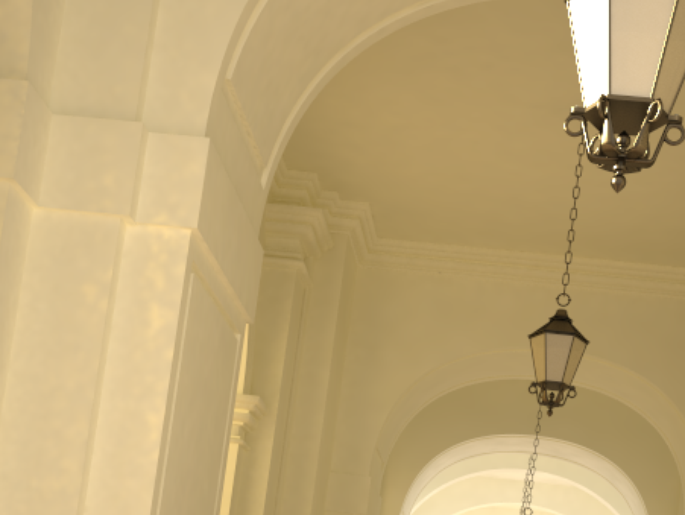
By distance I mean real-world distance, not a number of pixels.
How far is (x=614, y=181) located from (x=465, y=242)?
10.3 metres

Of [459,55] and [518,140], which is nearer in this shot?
[459,55]

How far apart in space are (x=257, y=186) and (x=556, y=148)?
5.29m

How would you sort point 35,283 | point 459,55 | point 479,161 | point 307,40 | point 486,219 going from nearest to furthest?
1. point 35,283
2. point 307,40
3. point 459,55
4. point 479,161
5. point 486,219

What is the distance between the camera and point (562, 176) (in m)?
12.8

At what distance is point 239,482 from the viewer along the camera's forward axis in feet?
41.3

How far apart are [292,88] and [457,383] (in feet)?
28.4

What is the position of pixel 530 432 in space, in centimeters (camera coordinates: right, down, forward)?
(267, 242, 1885)

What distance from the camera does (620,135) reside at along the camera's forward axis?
449 centimetres

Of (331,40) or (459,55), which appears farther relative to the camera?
(459,55)

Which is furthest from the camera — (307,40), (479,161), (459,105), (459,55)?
(479,161)

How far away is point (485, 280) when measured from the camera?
14.9 metres

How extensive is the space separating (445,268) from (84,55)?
29.0 ft

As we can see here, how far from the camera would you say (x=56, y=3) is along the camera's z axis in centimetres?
646

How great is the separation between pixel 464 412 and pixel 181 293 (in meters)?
13.3

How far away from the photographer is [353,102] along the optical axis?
12.0m

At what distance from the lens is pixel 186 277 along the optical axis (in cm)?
621

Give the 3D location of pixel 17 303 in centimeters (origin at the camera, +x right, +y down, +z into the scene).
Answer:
(-145, 21, 610)

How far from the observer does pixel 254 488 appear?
498 inches

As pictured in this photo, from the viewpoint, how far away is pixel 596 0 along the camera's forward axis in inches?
179

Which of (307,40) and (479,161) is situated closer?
(307,40)

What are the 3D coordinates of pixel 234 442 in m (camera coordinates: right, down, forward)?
(-1.01, 1.69, 12.43)

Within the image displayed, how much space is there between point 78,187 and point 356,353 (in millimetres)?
8801
